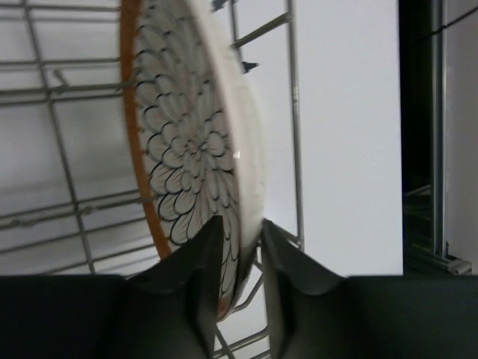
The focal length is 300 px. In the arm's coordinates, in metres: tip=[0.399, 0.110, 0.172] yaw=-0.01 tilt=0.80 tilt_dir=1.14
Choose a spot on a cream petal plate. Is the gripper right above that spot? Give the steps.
Cream petal plate: at (195, 125)
Where the gripper would land: (217, 211)
Offset right in the image: about -0.008 m
Offset up in the image: about 0.053 m
Image right, in the arm's axes = (cos(yaw), sin(yaw)) = (cos(-0.01), sin(-0.01)) = (1.000, -0.010)
Image up, in the arm's axes = (-sin(yaw), cos(yaw)) = (0.010, 1.000)
Move = offset right * image right + offset up * image up = -0.008 * (1.000, -0.010) + 0.053 * (0.010, 1.000) = (-0.007, 0.053) m
Goal = tip + move = (0.399, 0.110) + (-0.007, 0.053) = (0.392, 0.163) m
Length of the move = sqrt((-0.007)^2 + 0.053^2) = 0.053 m
Lined up (within 0.02 m)? 0.053 >= 0.02, so no
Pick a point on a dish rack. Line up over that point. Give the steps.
Dish rack: at (48, 95)
Where the gripper would land: (217, 211)
Offset right in the image: about -0.108 m
Offset up in the image: about 0.084 m
Image right, in the arm's axes = (cos(yaw), sin(yaw)) = (cos(-0.01), sin(-0.01)) = (1.000, -0.010)
Image up, in the arm's axes = (-sin(yaw), cos(yaw)) = (0.010, 1.000)
Move = offset right * image right + offset up * image up = -0.108 * (1.000, -0.010) + 0.084 * (0.010, 1.000) = (-0.107, 0.085) m
Goal = tip + move = (0.399, 0.110) + (-0.107, 0.085) = (0.292, 0.195) m
Length of the move = sqrt((-0.107)^2 + 0.085^2) = 0.137 m
Already lined up (within 0.02 m)? 0.137 >= 0.02, so no
